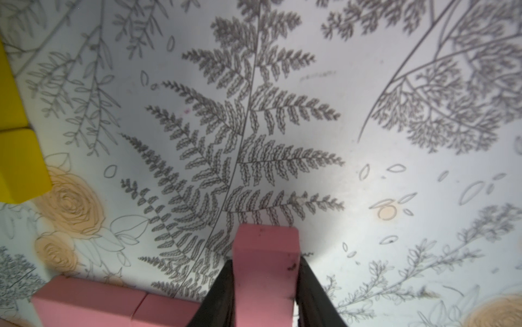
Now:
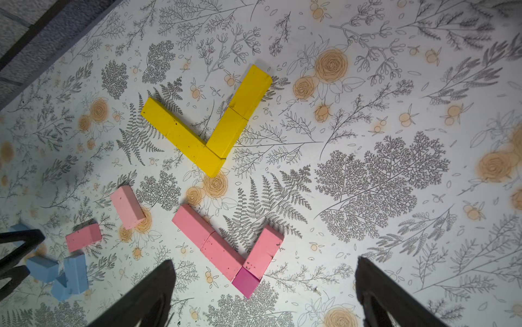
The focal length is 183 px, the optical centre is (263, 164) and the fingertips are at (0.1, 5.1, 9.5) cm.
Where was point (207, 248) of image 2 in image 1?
out of view
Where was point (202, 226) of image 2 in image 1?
[111, 307]
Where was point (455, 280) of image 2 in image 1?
out of view
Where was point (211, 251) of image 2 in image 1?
out of view
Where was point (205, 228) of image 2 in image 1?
[121, 304]
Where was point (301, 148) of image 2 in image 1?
out of view
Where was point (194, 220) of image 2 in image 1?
[86, 302]
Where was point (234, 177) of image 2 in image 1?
[91, 161]
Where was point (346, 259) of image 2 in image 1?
[495, 194]
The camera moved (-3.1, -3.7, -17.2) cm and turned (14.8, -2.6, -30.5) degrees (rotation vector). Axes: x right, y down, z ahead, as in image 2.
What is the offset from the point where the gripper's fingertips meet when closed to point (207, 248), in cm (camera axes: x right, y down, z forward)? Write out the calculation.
Match in image 1: out of view, so can't triangulate
Depth ≈ 26.1 cm
Right of the camera ≈ -7.9 cm
Down from the camera ≈ 11.2 cm
Offset = (right, down, depth) - fingertips = (-7.9, 11.2, 26.1) - (0.1, 5.1, 9.5) = (-8.0, 6.1, 16.6) cm
Between the fingers? no
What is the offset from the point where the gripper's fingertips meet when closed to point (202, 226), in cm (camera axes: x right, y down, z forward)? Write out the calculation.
Match in image 1: (111, 307)
Lens distortion: small
Corrected for the turn = (111, 307) rotated by (-14.8, 2.6, 30.5) degrees = (26, 267)
Disparity in x = 26 - 202 = -176 px
Pixels from centre = 26 - 263 = -237 px
Depth = (focal length * move right - pixels from centre * move ahead) / disparity = (183 * (-3.1) - (-237) * (-17.2)) / (-176) = (-567.3 - 4076.4) / (-176) = -4643.7 / (-176) = 26.4 cm
Right of the camera ≈ -8.8 cm
Down from the camera ≈ 8.3 cm
Offset = (right, down, depth) - fingertips = (-8.8, 8.3, 26.4) - (0.1, 5.1, 9.5) = (-8.9, 3.2, 16.9) cm
Between the fingers? no
